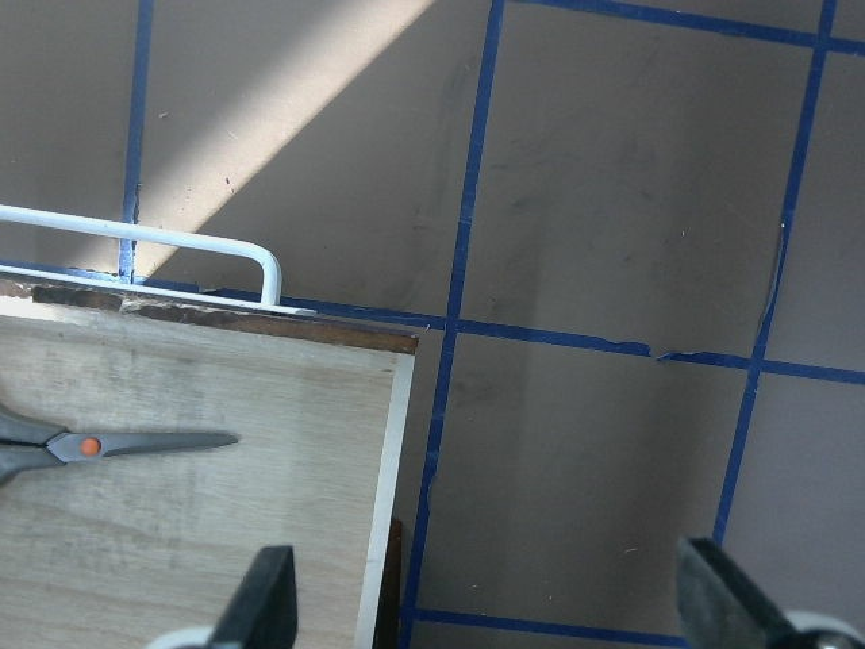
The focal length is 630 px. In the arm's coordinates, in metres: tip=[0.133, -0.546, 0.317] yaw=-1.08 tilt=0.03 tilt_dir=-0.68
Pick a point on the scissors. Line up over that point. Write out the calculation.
Scissors: pixel (31, 442)
Spot straight below the gripper: (441, 366)
Error right in the picture: about -0.231 m
Error up in the picture: about -0.017 m
Picture right, in the arm's axes = (cos(yaw), sin(yaw)) = (cos(-1.08), sin(-1.08)) = (0.471, -0.882)
Picture up, in the arm's axes = (-sin(yaw), cos(yaw)) = (0.882, 0.471)
Move = error right * picture right + error up * picture up = -0.231 * (0.471, -0.882) + (-0.017) * (0.882, 0.471) = (-0.124, 0.196) m
New position = tip + move = (0.133, -0.546) + (-0.124, 0.196) = (0.009, -0.350) m
Length of the move = sqrt((-0.124)^2 + 0.196^2) = 0.232 m
Lined up to begin with (within 0.02 m)? 0.232 >= 0.02, so no
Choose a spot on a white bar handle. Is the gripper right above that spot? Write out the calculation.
White bar handle: pixel (19, 215)
Spot straight below the gripper: (441, 366)
Error right in the picture: about -0.217 m
Error up in the picture: about 0.106 m
Picture right, in the arm's axes = (cos(yaw), sin(yaw)) = (cos(-1.08), sin(-1.08)) = (0.471, -0.882)
Picture up, in the arm's axes = (-sin(yaw), cos(yaw)) = (0.882, 0.471)
Move = error right * picture right + error up * picture up = -0.217 * (0.471, -0.882) + 0.106 * (0.882, 0.471) = (-0.009, 0.241) m
New position = tip + move = (0.133, -0.546) + (-0.009, 0.241) = (0.124, -0.305) m
Length of the move = sqrt((-0.009)^2 + 0.241^2) = 0.241 m
Lined up (within 0.02 m)? 0.241 >= 0.02, so no
